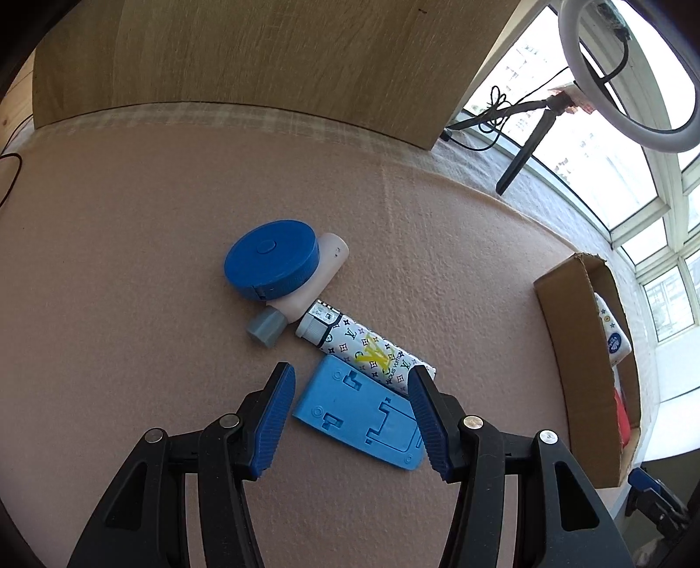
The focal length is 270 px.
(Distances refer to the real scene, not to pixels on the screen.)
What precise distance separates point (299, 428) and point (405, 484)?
0.07 meters

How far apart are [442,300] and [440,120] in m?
0.21

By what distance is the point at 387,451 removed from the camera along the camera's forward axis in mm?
126

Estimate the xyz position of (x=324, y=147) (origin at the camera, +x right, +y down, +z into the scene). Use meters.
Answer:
(-0.024, -0.132, 0.210)

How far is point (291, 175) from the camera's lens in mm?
184

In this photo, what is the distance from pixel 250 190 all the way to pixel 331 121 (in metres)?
0.14

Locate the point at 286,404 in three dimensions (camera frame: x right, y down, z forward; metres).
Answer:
(-0.026, 0.043, 0.100)

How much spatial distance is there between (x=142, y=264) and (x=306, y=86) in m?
0.22

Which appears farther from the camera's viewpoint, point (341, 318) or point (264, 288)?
point (341, 318)

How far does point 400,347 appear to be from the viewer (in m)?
0.15

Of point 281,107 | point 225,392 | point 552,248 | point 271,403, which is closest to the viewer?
point 271,403

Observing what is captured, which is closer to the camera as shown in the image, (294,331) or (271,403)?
(271,403)

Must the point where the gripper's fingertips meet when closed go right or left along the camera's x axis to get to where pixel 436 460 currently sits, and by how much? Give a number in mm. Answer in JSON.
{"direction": "right", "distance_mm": 27}

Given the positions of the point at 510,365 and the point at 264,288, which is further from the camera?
the point at 510,365

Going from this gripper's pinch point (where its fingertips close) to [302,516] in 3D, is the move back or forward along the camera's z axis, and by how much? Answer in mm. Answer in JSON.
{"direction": "back", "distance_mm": 29}

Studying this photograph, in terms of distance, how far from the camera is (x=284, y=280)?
0.388ft

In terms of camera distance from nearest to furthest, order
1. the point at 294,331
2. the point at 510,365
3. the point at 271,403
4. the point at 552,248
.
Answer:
the point at 271,403
the point at 294,331
the point at 510,365
the point at 552,248

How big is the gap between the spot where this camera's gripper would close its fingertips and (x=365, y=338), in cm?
1.9

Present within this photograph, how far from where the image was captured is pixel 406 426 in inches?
5.31

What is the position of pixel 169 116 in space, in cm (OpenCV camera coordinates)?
(-17.4, -17.3, 16.8)

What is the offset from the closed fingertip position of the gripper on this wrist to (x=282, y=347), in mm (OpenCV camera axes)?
(-36, -9, 4)

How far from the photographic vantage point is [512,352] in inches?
7.68

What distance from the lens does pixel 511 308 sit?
21.5cm

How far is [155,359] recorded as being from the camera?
10.7cm

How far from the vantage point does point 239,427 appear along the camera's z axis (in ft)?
0.24

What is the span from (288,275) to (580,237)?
25.32 inches

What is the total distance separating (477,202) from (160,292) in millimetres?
303
